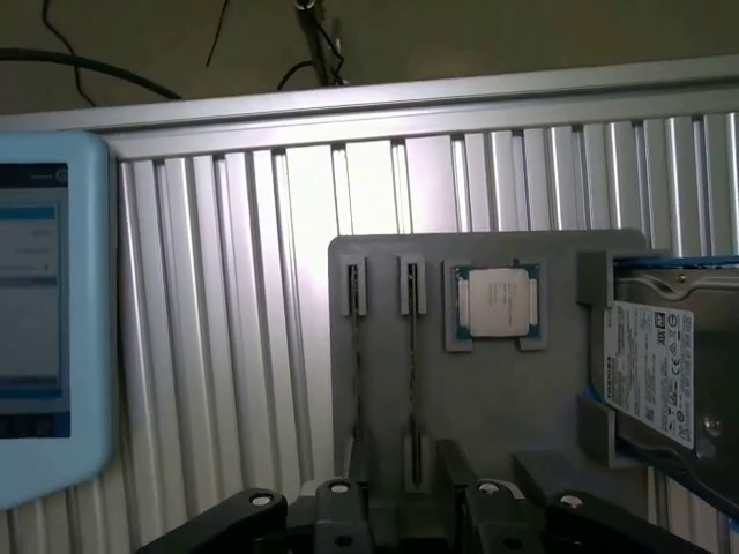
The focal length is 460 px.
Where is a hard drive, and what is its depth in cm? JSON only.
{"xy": [664, 369], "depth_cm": 21.6}
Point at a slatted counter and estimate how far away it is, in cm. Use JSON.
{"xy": [232, 347], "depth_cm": 30.8}
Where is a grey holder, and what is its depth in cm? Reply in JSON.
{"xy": [381, 260], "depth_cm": 29.5}
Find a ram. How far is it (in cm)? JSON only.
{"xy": [412, 369], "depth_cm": 29.4}
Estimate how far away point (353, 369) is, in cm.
29.5
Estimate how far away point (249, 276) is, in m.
0.305
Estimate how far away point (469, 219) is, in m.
0.302
